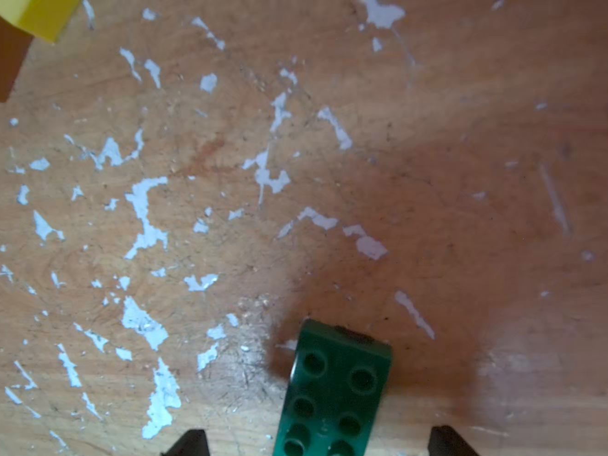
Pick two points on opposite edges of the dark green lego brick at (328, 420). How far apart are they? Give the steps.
True span ~ 3.0 cm
Endpoints: (283, 407), (370, 433)
Apparent span = sqrt((370 - 283)**2 + (433 - 407)**2) = 91 px
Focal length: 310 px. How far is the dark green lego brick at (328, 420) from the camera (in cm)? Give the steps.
Distance from the camera = focal length * true span / apparent span = 310 * 3.0 / 91 = 10.2 cm
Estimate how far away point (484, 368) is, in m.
0.103
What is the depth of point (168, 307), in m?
0.125
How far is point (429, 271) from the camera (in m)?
0.101
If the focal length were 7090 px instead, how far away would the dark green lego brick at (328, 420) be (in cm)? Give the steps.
Distance from the camera = focal length * true span / apparent span = 7090 * 3.0 / 91 = 233.7 cm
